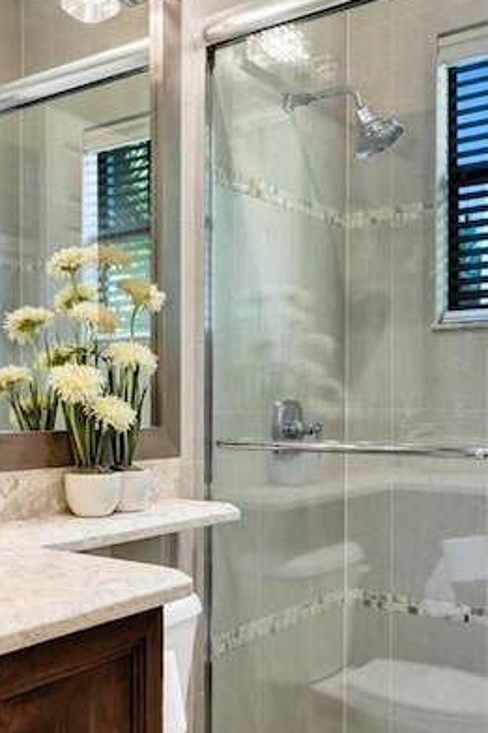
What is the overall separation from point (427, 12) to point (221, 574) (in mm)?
1400

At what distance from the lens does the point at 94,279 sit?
5.99 ft

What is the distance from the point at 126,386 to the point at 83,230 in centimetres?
34

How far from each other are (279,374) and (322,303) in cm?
23

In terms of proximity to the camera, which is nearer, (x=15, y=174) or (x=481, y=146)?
(x=15, y=174)

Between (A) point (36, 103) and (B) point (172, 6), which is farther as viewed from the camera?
(B) point (172, 6)

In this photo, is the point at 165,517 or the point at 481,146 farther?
the point at 481,146

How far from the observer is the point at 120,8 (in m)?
1.93

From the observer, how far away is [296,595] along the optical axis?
7.51 feet

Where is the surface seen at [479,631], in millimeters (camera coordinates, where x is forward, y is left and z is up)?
(2055, -545, -623)

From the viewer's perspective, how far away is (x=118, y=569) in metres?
1.14

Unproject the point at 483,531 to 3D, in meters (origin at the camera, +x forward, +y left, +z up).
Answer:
(2.07, -0.55, -0.39)

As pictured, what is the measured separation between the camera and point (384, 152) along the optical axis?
2.27 meters

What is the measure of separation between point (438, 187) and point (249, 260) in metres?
0.49

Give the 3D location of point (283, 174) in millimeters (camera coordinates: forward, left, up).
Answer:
(2301, -94, 490)

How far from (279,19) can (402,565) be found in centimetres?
135

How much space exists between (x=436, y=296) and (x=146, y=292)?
29.9 inches

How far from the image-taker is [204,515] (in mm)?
1707

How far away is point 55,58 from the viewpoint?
176 cm

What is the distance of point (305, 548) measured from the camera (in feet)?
7.58

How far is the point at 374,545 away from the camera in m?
2.28
